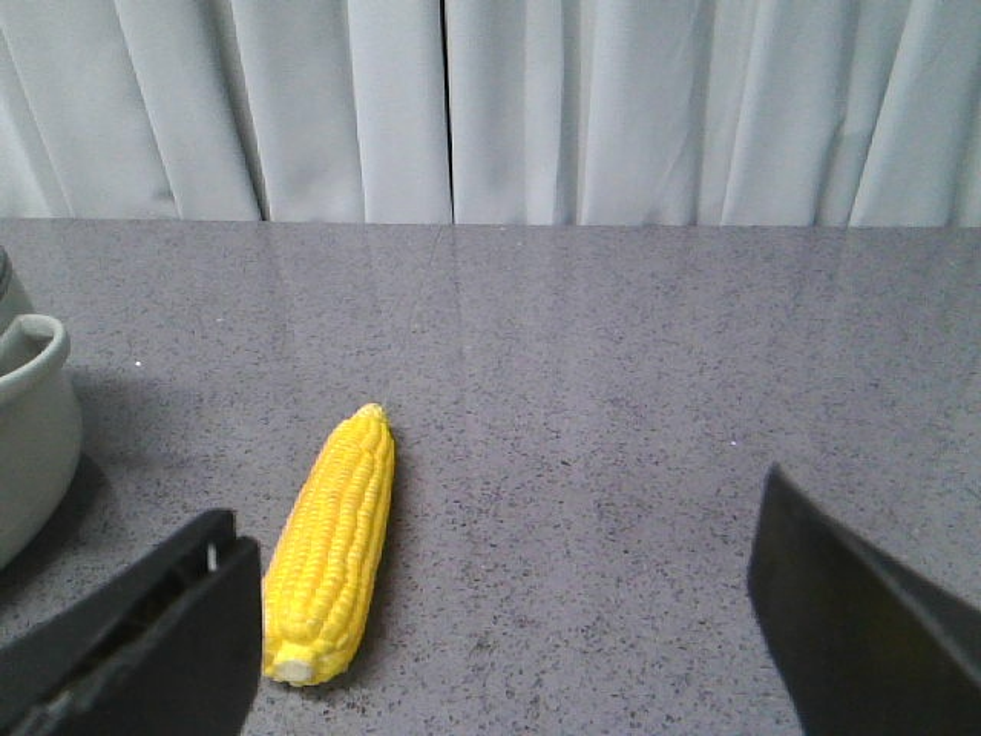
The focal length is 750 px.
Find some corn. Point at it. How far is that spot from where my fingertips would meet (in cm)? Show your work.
Where the fingertips would meet: pixel (505, 557), depth ≈ 11.7 cm
Corn: pixel (318, 583), depth ≈ 32.9 cm
Ahead = object depth − fingertip depth = 32.9 − 11.7 = 21.2 cm
Right of the fingertips ≈ -7.6 cm
Down from the fingertips ≈ 6.9 cm
Total distance = √(ahead² + right² + down²) = √(21.2² + (-7.6)² + 6.9²) = 23.6 cm
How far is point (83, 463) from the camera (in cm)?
46.7
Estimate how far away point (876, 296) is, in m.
0.62
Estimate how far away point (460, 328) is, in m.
0.59
